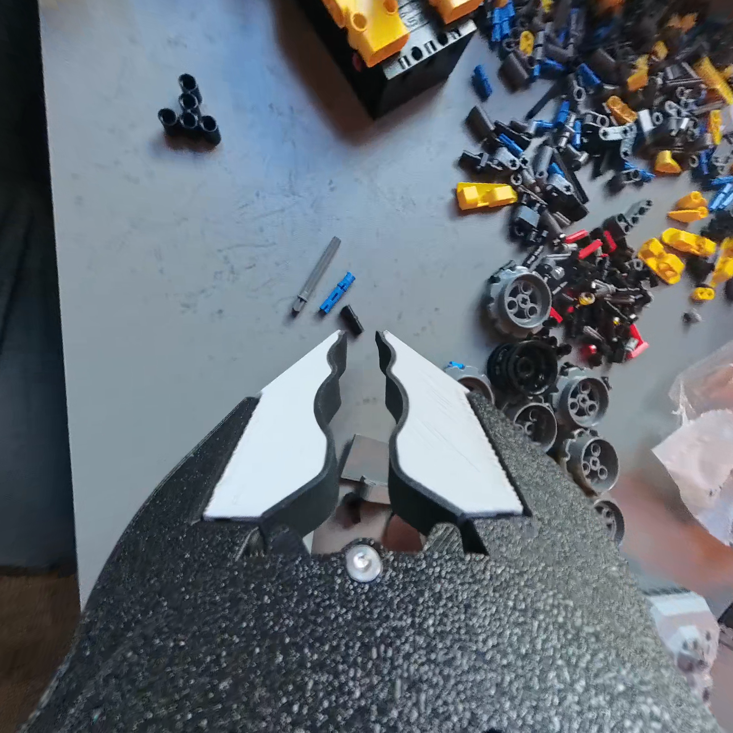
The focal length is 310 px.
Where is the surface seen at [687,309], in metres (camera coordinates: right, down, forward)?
(0.227, -0.041, 0.217)

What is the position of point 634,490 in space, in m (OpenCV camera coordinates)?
(0.184, 0.085, 0.211)

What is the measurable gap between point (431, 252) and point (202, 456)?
0.150m

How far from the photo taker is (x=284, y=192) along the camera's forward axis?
0.153 meters

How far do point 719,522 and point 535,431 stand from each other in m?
0.166

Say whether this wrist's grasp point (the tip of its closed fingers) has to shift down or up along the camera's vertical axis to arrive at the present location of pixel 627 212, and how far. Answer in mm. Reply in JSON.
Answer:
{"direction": "up", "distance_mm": 85}

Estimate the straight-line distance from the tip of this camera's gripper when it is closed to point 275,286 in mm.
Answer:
52

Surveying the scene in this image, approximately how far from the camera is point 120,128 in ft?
0.444

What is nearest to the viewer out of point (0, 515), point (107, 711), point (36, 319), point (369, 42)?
point (107, 711)

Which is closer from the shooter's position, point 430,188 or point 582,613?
point 582,613

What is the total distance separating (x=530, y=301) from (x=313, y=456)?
16.0cm

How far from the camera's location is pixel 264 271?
0.497ft

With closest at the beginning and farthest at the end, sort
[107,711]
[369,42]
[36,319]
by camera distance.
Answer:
[107,711], [369,42], [36,319]

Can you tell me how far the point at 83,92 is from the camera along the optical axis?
0.132m

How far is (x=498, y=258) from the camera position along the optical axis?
0.595ft

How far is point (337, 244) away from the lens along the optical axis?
156 mm

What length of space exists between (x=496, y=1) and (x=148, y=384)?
273 millimetres

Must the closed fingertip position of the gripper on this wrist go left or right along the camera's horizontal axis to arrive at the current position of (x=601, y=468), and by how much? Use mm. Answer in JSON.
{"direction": "right", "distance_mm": 138}

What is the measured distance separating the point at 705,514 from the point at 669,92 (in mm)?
281

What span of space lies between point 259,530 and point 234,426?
0.032m

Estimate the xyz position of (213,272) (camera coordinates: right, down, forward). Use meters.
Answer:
(-0.073, -0.045, 0.146)

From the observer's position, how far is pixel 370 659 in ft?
0.136

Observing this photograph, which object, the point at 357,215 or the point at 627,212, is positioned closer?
the point at 357,215

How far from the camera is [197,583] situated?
0.049 metres

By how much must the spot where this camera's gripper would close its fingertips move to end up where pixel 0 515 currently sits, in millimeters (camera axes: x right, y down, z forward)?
(-196, 94, 12)

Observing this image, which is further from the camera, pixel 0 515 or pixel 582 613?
pixel 0 515

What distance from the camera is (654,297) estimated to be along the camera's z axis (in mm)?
210
